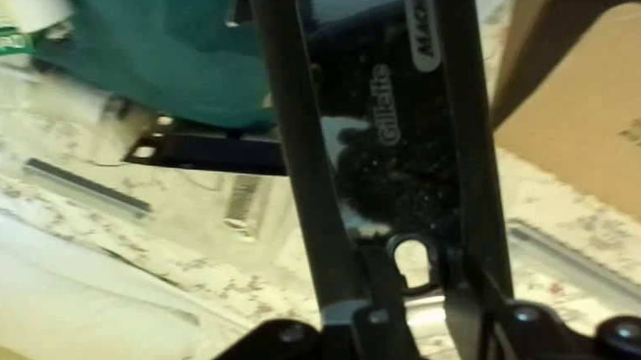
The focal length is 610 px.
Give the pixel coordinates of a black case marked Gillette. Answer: 388,105
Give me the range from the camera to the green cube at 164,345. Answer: Can't see any green cube
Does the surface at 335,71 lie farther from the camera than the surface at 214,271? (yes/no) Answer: No
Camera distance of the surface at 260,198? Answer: 576 millimeters
